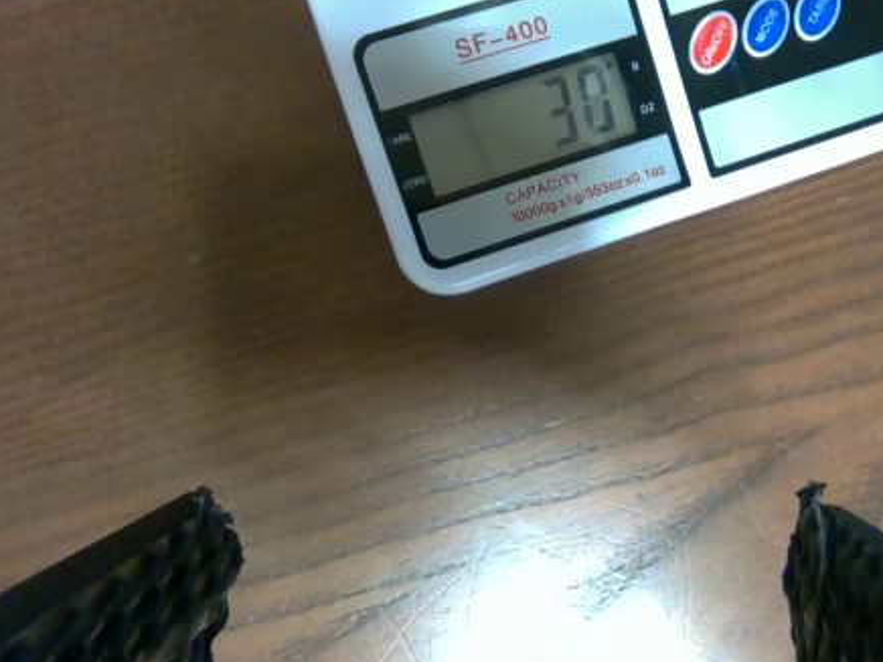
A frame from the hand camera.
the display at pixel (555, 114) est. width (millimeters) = 19
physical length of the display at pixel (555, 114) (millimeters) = 51
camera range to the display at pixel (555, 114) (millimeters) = 156
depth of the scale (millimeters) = 157
